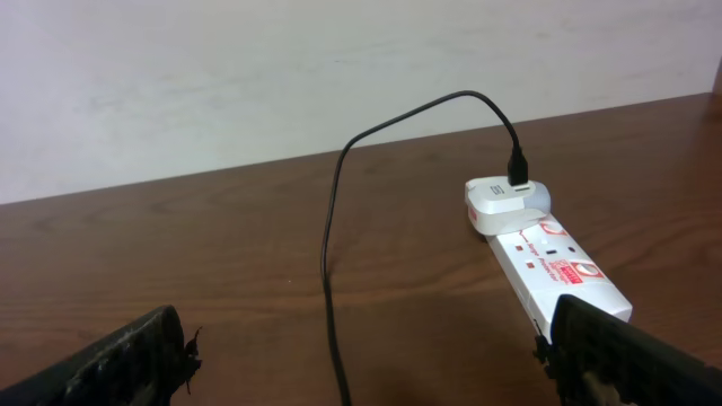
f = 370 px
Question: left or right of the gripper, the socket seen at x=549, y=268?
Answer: Right

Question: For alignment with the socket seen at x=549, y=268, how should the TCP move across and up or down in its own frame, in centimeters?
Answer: Right: 15.1 centimeters / down: 9.7 centimeters

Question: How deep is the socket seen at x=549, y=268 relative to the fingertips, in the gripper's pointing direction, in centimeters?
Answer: 16.9 centimeters

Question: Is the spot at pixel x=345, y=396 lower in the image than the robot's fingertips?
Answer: Yes

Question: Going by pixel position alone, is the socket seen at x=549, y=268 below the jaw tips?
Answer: No

